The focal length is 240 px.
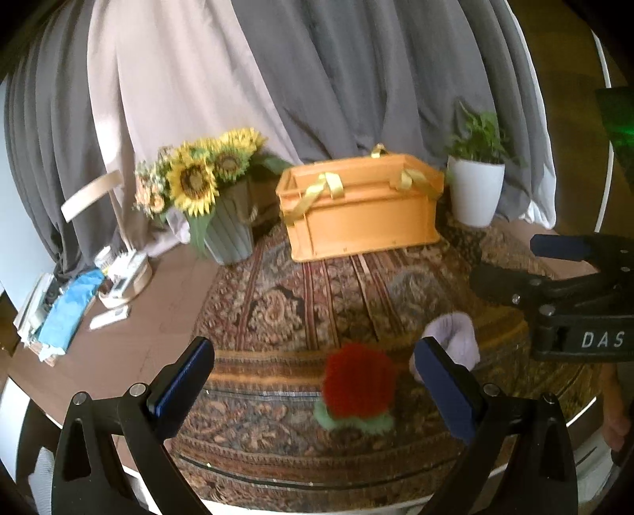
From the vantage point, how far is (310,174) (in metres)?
0.52

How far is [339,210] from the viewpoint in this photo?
400 mm

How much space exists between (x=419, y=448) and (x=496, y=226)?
0.52 m

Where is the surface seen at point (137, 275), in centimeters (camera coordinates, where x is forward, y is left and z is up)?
(48.0, 43.0, -1.6)

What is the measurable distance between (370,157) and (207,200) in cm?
36.8

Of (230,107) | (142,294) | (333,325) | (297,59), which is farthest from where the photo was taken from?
(142,294)

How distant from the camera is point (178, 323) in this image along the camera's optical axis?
0.38m

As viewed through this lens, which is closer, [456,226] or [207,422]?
[207,422]

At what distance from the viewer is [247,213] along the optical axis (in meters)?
0.46

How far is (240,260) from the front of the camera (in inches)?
20.01

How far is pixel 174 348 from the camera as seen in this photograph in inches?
13.14

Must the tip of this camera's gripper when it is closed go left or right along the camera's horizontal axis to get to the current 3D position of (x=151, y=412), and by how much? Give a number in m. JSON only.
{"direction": "left", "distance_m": 0.053}

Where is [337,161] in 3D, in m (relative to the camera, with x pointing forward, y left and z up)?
(0.510, -0.052, 0.241)

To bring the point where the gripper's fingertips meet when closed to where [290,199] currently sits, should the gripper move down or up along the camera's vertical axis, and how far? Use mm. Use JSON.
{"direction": "up", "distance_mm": 147}

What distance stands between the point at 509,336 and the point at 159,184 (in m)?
0.58

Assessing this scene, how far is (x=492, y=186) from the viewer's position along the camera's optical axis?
0.40 metres

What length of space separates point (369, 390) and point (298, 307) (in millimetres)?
198

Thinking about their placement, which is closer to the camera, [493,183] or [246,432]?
[246,432]

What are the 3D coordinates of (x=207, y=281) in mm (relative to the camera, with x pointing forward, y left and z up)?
(470, 219, -25)

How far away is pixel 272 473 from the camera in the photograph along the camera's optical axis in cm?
17.7

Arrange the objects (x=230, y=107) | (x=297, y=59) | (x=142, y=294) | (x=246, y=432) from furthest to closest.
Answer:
(x=142, y=294)
(x=230, y=107)
(x=297, y=59)
(x=246, y=432)

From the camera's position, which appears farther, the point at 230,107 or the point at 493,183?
the point at 230,107

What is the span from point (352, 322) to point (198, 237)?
0.28 m

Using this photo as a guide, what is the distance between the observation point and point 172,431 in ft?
0.20

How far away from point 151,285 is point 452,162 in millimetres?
749

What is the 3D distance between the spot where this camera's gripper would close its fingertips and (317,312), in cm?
22.4

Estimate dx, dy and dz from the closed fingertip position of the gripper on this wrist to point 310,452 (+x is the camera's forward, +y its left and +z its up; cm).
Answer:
(6.3, 0.3, -14.9)
